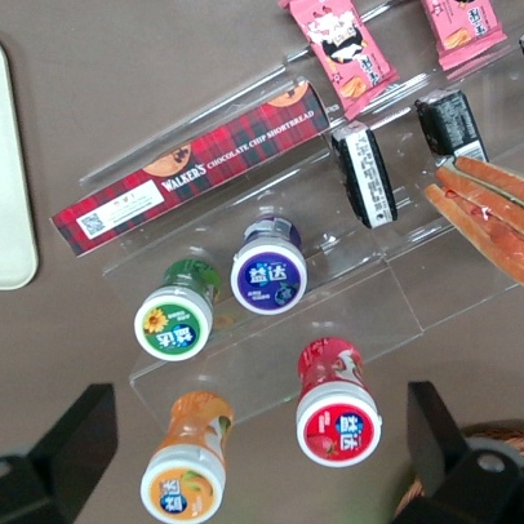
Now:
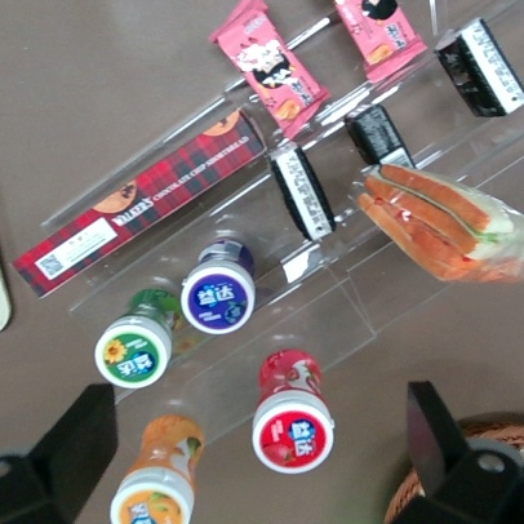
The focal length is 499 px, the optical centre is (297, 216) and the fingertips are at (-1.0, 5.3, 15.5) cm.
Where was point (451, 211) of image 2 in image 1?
out of view
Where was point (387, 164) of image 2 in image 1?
[463, 156]
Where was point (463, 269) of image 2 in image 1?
out of view
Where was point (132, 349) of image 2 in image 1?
[173, 320]
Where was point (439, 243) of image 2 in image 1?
out of view
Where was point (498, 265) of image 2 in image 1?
out of view
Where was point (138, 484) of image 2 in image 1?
[171, 461]
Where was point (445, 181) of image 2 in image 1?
out of view
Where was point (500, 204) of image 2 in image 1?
out of view
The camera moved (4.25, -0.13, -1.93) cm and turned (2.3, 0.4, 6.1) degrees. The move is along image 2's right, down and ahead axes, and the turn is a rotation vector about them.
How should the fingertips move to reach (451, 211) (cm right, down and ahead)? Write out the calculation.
Match in image 1: out of view, so can't triangulate
Depth by eye ≈ 29.7 cm
Right of the camera = (x − centre x) × depth / focal length = (451 − 297) × 29.7 / 499 = 9.2 cm
Down from the camera = (y − centre y) × depth / focal length = (211 − 216) × 29.7 / 499 = -0.3 cm
Offset = (right, down, depth) − fingertips = (9.2, -0.3, 29.7) − (-1.0, 5.3, 15.5) = (10.2, -5.6, 14.2) cm
Would the fingertips close on that exact spot? no
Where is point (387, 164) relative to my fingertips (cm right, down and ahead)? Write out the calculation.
Match in image 1: (463, 156)
Lens distortion: small
Corrected for the turn = (463, 156) rotated by (-2.3, -0.4, -6.1) degrees = (452, 159)
Shift in x = 452 − 387 = 65 px
Pixels from centre = 452 − 297 = 155 px
Depth = (focal length × move right − pixels from centre × move ahead) / shift = (499 × 4.25 − 155 × (-1.93)) / 65 = (2120.75 − (-299.15)) / 65 = 2419.9 / 65 = 37.2 cm
Right of the camera = (x − centre x) × depth / focal length = (387 − 297) × 37.2 / 499 = 6.7 cm
Down from the camera = (y − centre y) × depth / focal length = (164 − 216) × 37.2 / 499 = -3.9 cm
Offset = (right, down, depth) − fingertips = (6.7, -3.9, 37.2) − (-1.0, 5.3, 15.5) = (7.7, -9.2, 21.7) cm
Would the fingertips close on that exact spot? no
